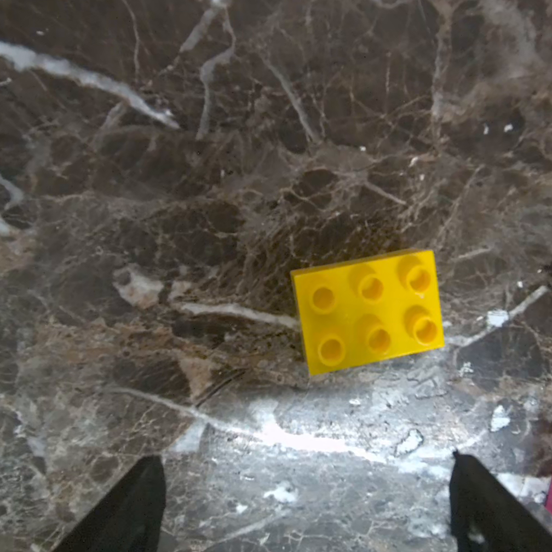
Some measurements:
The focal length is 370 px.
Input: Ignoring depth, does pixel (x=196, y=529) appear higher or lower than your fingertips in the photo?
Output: Lower.
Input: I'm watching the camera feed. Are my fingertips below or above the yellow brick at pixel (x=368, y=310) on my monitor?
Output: Below.
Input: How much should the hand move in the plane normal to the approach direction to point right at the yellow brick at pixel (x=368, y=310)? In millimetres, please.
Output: 21 millimetres to the right, then 22 millimetres up.
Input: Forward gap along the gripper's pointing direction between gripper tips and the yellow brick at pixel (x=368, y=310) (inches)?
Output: Roughly 1.6 inches.
